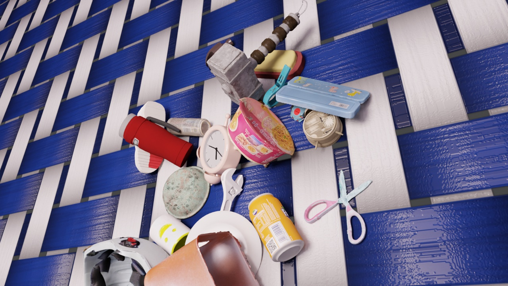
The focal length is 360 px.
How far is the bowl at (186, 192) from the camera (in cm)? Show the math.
Edges: (186, 166), (186, 218)
Real span across the view ≈ 14.4 cm
Span in pixels = 218 − 166 = 52 px
Distance = focal length × real span ÷ span in pixels = 360 × 14.4 ÷ 52 = 99.7 cm
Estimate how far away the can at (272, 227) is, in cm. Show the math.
Edges: (257, 196), (292, 258)
Real span across the view ≈ 15.9 cm
Span in pixels = √((292 − 257)² + (258 − 196)²) = 71 px
Distance = focal length × real span ÷ span in pixels = 360 × 15.9 ÷ 71 = 80.6 cm
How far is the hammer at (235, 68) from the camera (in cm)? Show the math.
Edges: (219, 42), (257, 100)
Real span across the view ≈ 21.4 cm
Span in pixels = √((257 − 219)² + (100 − 42)²) = 69 px
Distance = focal length × real span ÷ span in pixels = 360 × 21.4 ÷ 69 = 111.7 cm
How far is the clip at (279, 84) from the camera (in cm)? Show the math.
Edges: (287, 65), (267, 106)
Real span across the view ≈ 12.6 cm
Span in pixels = √((287 − 267)² + (106 − 65)²) = 46 px
Distance = focal length × real span ÷ span in pixels = 360 × 12.6 ÷ 46 = 98.6 cm
